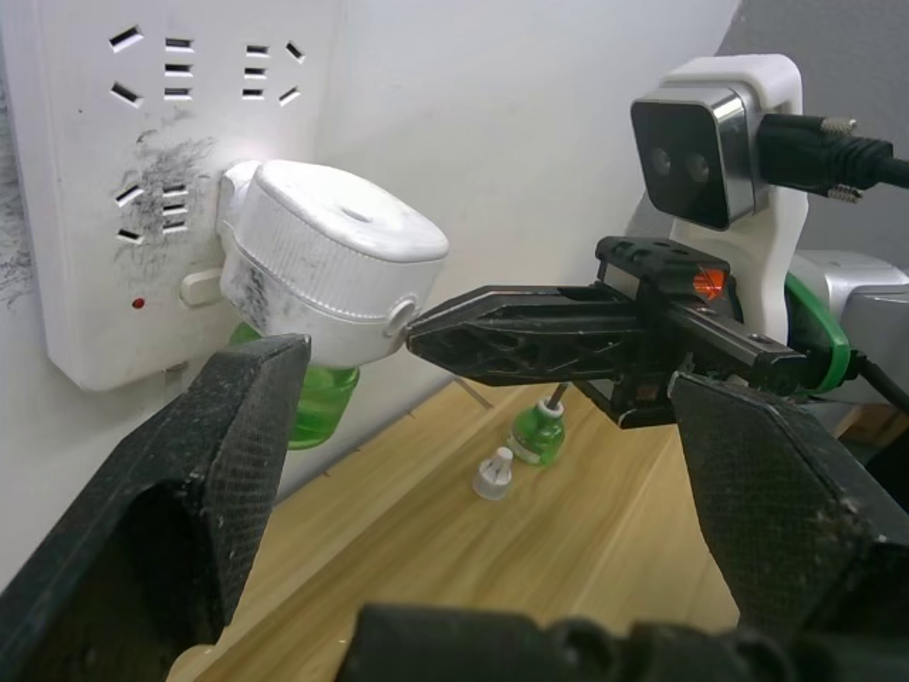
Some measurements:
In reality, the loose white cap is 25 millimeters wide.
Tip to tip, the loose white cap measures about 41 millimeters.
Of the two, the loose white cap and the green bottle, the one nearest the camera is the green bottle.
